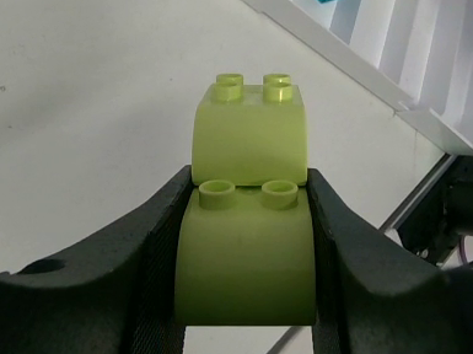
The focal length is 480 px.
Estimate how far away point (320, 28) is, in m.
0.402
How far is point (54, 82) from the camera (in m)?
0.296
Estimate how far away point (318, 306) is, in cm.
9.9
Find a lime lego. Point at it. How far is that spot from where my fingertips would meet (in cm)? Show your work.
Where the fingertips would meet: pixel (252, 174), depth: about 14.9 cm
Lime lego: pixel (248, 133), depth: about 13.2 cm
Ahead = object depth - fingertip depth = 13.2 - 14.9 = -1.7 cm
Right of the fingertips: about 0.0 cm
Down from the fingertips: about -1.3 cm
Distance = sqrt(ahead^2 + right^2 + down^2) = sqrt((-1.7)^2 + 0.0^2 + (-1.3)^2) = 2.1 cm
